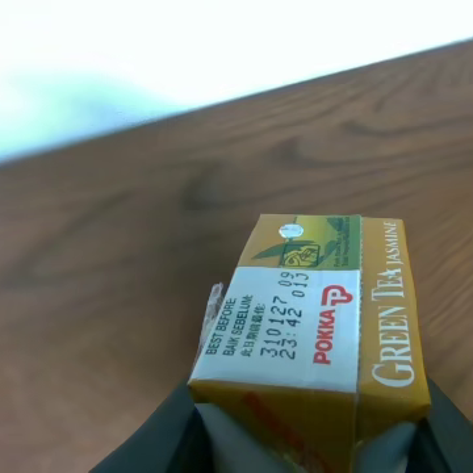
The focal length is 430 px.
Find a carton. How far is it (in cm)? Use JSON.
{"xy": [308, 382], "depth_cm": 6.7}
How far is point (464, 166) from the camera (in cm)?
41.8
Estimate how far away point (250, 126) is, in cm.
39.8
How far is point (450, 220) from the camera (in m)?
0.38
